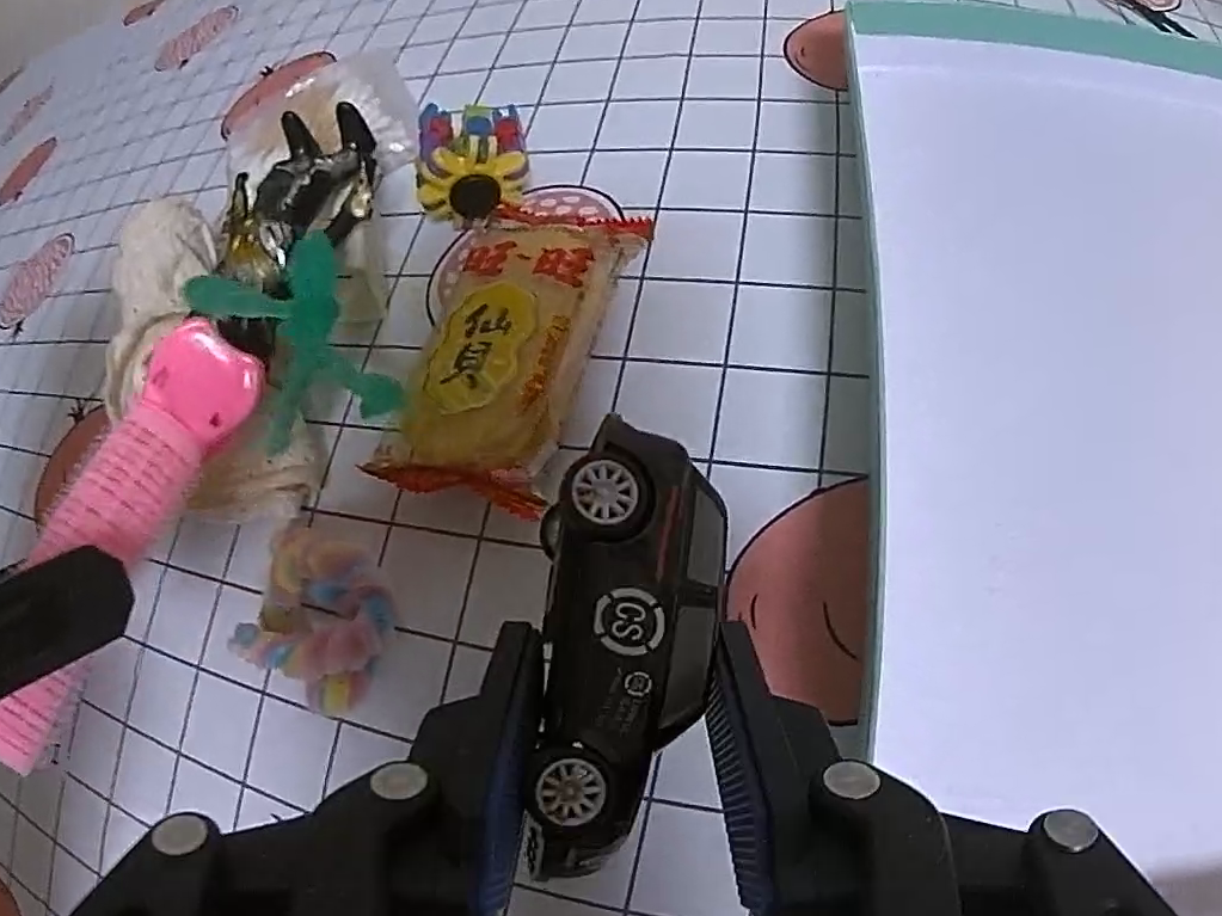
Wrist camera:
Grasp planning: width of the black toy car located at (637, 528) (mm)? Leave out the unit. 25
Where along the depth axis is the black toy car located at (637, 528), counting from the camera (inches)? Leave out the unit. 4.2
